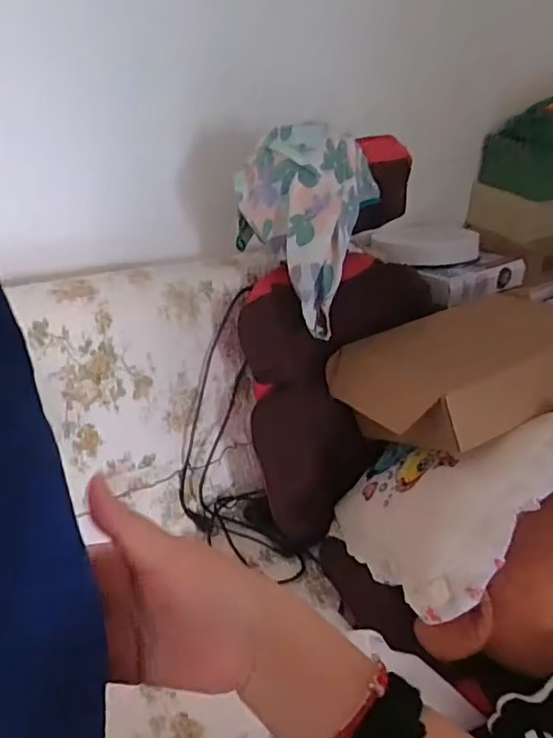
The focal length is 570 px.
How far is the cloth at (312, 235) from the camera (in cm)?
93.2
